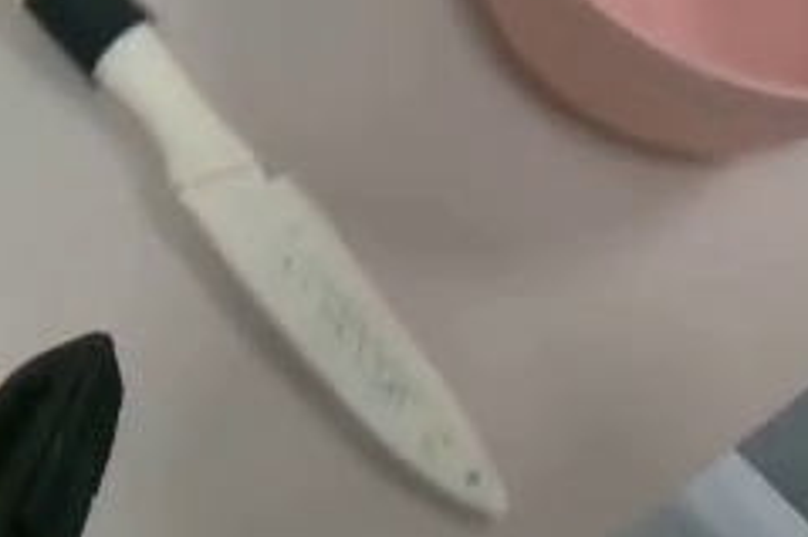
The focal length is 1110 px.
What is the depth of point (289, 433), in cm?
28.0
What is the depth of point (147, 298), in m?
0.28
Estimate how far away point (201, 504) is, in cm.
26.9
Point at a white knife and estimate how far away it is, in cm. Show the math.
Position in the image: (272, 234)
Edge pixels: (202, 228), (268, 176)
Span in the image = √((268 - 202)² + (228 - 176)²) = 84 px
Actual span ≈ 2.3 cm
Depth = focal length · actual span / span in the image = 1110 · 2.3 / 84 = 30.4 cm
